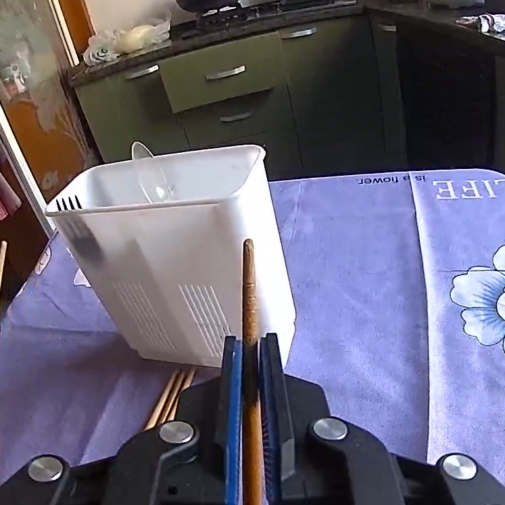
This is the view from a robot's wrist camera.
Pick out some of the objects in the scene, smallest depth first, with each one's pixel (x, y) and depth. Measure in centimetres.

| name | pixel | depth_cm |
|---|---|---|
| white plastic basket | [167, 274] | 25.4 |
| clear plastic spoon | [154, 184] | 28.3 |

